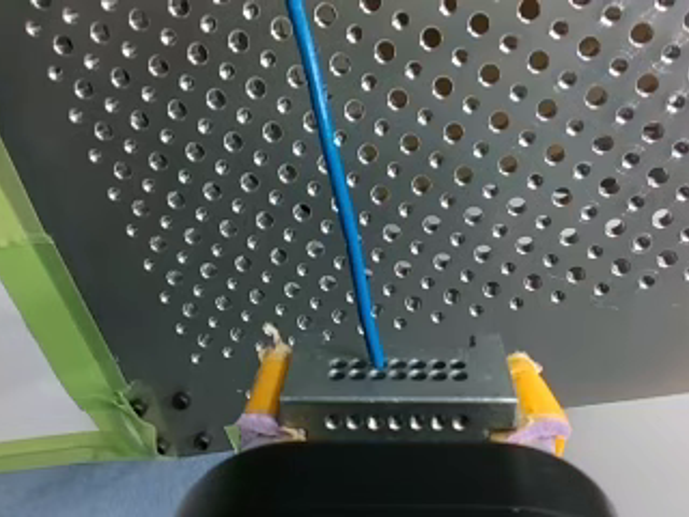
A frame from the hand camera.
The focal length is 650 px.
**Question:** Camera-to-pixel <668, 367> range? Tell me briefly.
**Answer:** The distance from the camera to pixel <668, 367> is 30.0 centimeters.

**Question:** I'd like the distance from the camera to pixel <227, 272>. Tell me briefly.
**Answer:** The distance between the lens and pixel <227, 272> is 33.1 centimeters.

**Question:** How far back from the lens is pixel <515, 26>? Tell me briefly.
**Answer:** From the lens, pixel <515, 26> is about 25.1 centimeters away.

